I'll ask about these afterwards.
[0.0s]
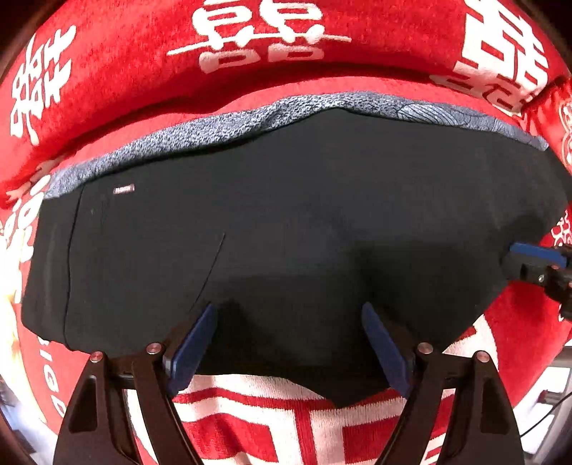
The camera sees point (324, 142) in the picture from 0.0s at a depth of 0.15 m.
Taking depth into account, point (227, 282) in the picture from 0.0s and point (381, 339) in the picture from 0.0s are 0.09 m apart.
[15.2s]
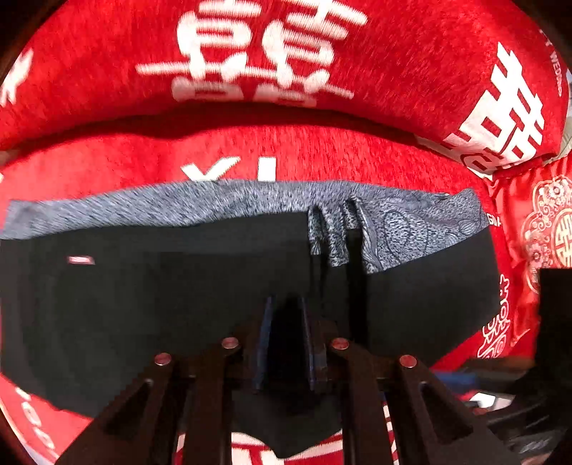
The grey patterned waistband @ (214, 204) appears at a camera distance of 0.15 m.
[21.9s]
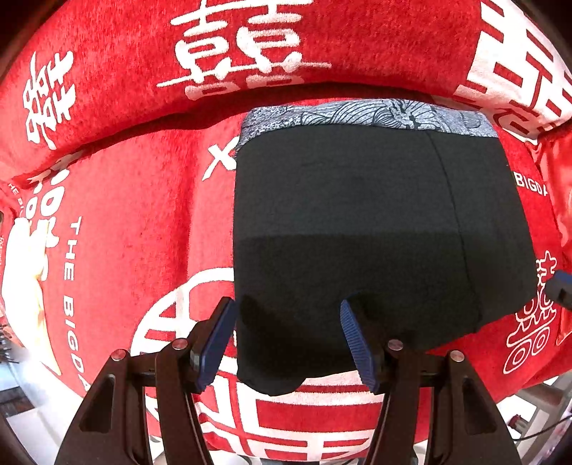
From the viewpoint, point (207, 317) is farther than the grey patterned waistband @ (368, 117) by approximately 0.07 m.
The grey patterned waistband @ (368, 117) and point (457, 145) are 0.09 m apart.
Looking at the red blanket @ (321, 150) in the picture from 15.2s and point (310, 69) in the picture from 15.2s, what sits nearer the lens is point (310, 69) in the picture from 15.2s.
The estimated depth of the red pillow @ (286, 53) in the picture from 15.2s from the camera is 0.14 m.
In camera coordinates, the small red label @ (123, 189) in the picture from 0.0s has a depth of 0.14 m.
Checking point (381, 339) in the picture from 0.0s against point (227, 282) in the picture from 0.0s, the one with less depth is point (381, 339) in the picture from 0.0s.
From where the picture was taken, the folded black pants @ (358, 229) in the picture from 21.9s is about 0.13 m away.
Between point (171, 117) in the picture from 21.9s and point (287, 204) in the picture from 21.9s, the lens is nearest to point (287, 204) in the picture from 21.9s.
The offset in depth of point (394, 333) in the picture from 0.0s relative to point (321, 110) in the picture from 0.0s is -0.07 m.
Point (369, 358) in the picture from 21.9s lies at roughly 0.07 m from the camera.
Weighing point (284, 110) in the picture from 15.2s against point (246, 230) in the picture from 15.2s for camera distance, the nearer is point (246, 230) in the picture from 15.2s.
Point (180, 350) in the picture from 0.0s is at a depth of 0.07 m.
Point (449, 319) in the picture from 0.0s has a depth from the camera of 0.11 m.
